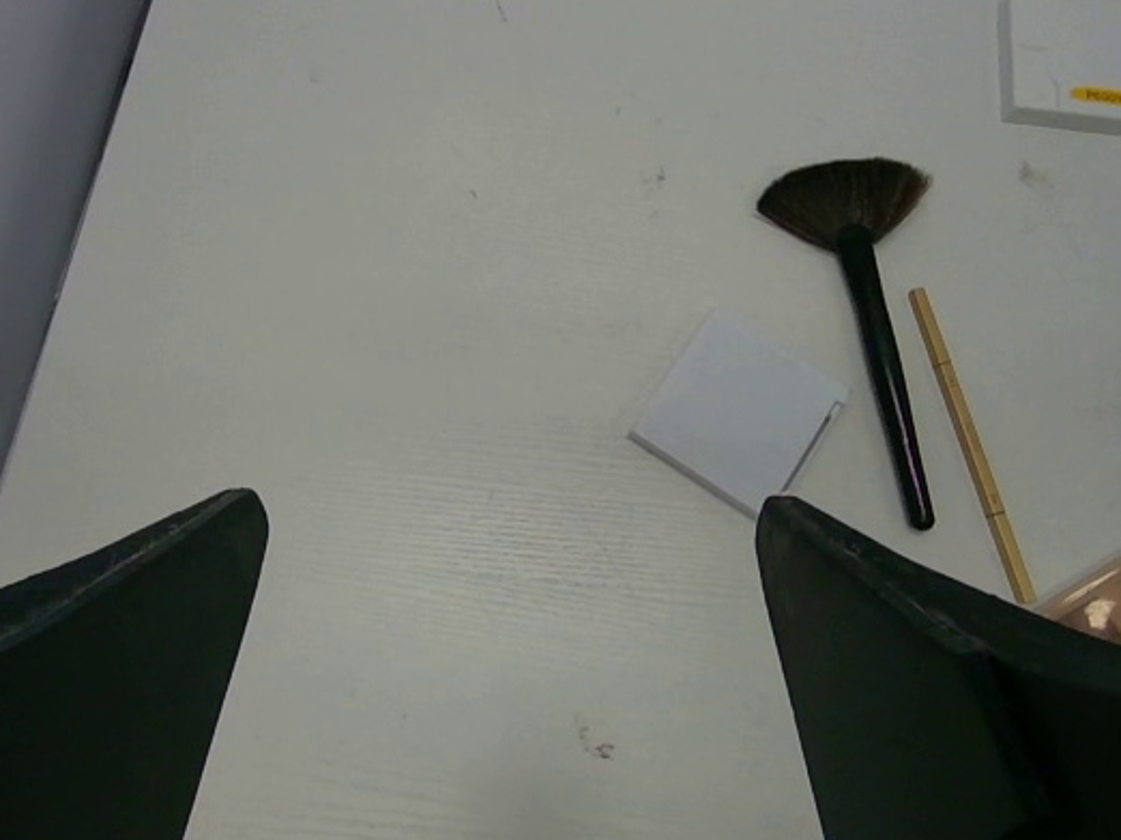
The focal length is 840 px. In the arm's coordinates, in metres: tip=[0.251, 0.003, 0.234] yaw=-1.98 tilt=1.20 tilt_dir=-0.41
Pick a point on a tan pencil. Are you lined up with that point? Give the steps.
Tan pencil: at (952, 394)
Going straight down, the gripper lands at: (524, 613)
Offset right in the image ≈ 0.198 m
Offset up in the image ≈ 0.100 m
Image right, in the arm's axes = (cos(yaw), sin(yaw)) = (cos(-1.98), sin(-1.98)) = (-0.398, -0.917)
Image up, in the arm's axes = (-sin(yaw), cos(yaw)) = (0.917, -0.398)
Move = offset right × image right + offset up × image up = 0.198 × (-0.398, -0.917) + 0.100 × (0.917, -0.398) = (0.013, -0.221) m
New position = tip + move = (0.251, 0.003) + (0.013, -0.221) = (0.264, -0.218) m
Length of the move = √(0.013² + (-0.221)²) = 0.221 m
Lined up (within 0.02 m)? 0.221 ≥ 0.02, so no
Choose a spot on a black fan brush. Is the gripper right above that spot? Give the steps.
Black fan brush: at (842, 205)
Going straight down, the gripper lands at: (524, 613)
Offset right in the image ≈ 0.154 m
Offset up in the image ≈ 0.195 m
Image right, in the arm's axes = (cos(yaw), sin(yaw)) = (cos(-1.98), sin(-1.98)) = (-0.398, -0.917)
Image up, in the arm's axes = (-sin(yaw), cos(yaw)) = (0.917, -0.398)
Move = offset right × image right + offset up × image up = 0.154 × (-0.398, -0.917) + 0.195 × (0.917, -0.398) = (0.118, -0.219) m
New position = tip + move = (0.251, 0.003) + (0.118, -0.219) = (0.369, -0.216) m
Length of the move = √(0.118² + (-0.219)²) = 0.249 m
Lined up (within 0.02 m)? 0.249 ≥ 0.02, so no
